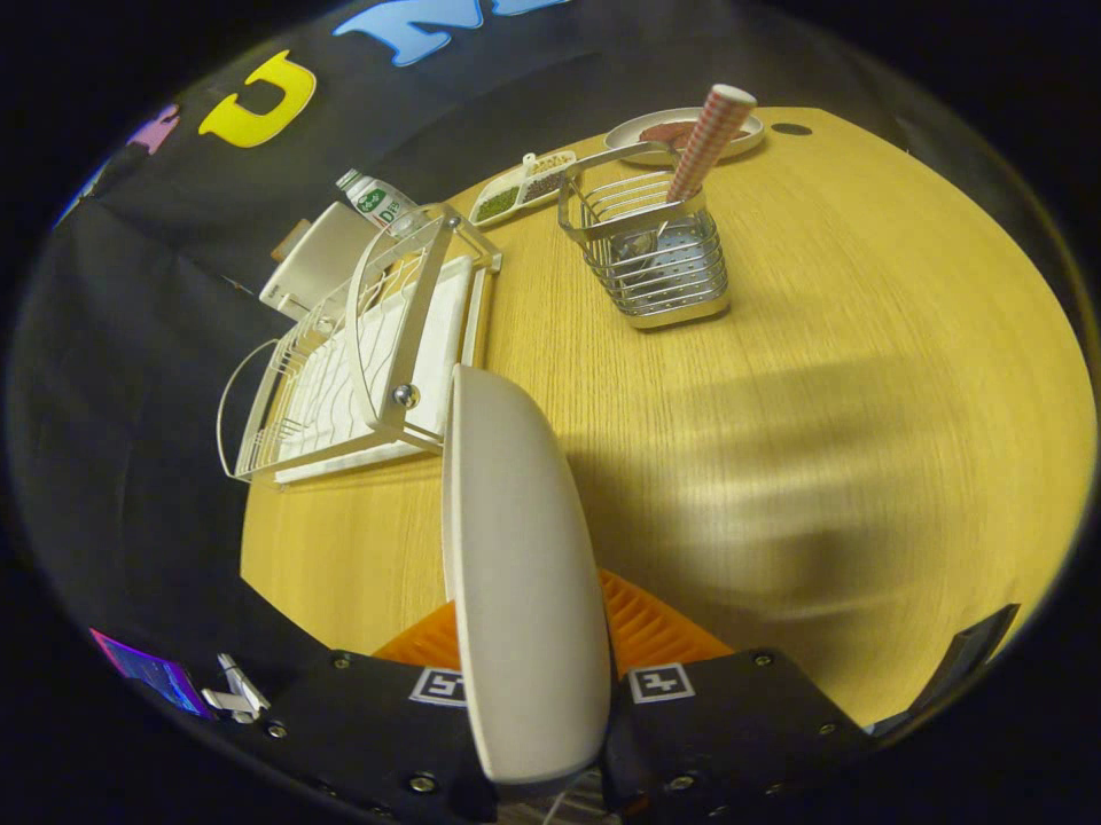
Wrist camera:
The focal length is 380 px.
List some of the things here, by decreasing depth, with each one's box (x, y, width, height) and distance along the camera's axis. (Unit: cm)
1. white divided tray: [469, 150, 108, 78], 40.1 cm
2. white dish rack: [217, 204, 285, 281], 19.0 cm
3. metal wire basket: [559, 141, 169, 188], 17.6 cm

